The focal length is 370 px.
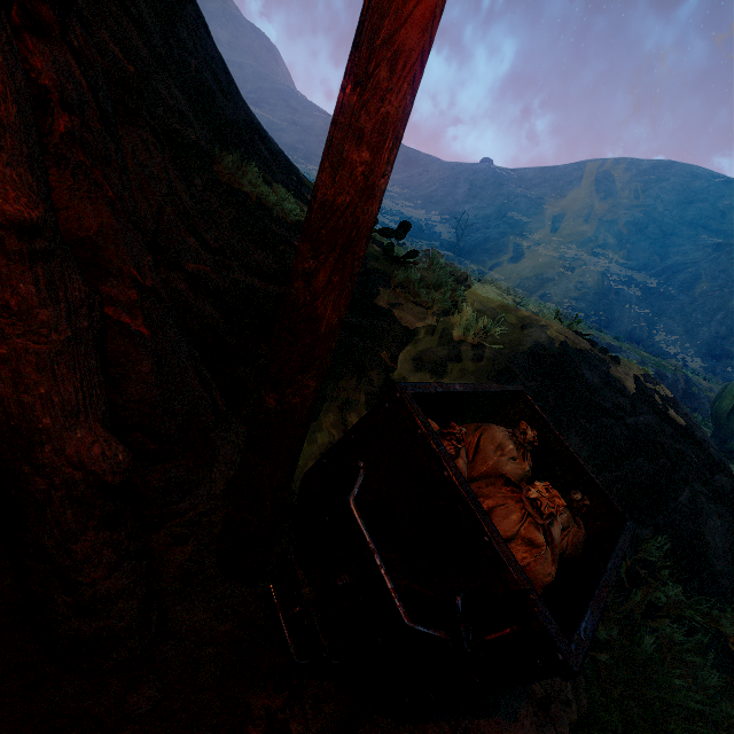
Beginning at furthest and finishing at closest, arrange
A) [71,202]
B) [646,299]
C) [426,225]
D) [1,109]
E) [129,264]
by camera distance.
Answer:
1. [426,225]
2. [646,299]
3. [129,264]
4. [71,202]
5. [1,109]

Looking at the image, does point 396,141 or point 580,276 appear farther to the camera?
point 580,276

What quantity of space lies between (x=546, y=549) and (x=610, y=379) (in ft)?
13.0

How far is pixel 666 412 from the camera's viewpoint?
4.97 m

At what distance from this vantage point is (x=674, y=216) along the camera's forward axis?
61.0 m

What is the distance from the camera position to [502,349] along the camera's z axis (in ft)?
12.9

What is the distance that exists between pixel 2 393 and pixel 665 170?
99.6 metres

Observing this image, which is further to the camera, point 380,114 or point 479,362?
point 479,362

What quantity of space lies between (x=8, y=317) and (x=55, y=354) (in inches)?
6.4

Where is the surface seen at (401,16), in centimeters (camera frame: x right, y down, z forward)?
(11, -111, 116)

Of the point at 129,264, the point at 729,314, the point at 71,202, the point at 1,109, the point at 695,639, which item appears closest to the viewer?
the point at 1,109

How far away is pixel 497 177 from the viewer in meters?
76.5

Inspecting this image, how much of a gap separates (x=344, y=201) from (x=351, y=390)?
63.2 inches

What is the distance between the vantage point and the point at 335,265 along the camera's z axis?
1417 millimetres

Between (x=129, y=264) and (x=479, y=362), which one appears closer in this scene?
(x=129, y=264)

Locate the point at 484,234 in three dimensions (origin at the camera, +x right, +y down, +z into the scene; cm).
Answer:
(1882, -2121, 5875)

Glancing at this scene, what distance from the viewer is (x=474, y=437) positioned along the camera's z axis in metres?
1.98

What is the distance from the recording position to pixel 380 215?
60.3 metres

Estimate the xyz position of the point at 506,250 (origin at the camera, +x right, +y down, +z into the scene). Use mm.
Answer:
(20017, -16722, 52719)

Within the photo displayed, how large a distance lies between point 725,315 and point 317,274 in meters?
53.7

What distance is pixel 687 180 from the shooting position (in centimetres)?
6662

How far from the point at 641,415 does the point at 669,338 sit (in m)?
43.5

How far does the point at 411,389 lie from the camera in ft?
4.88
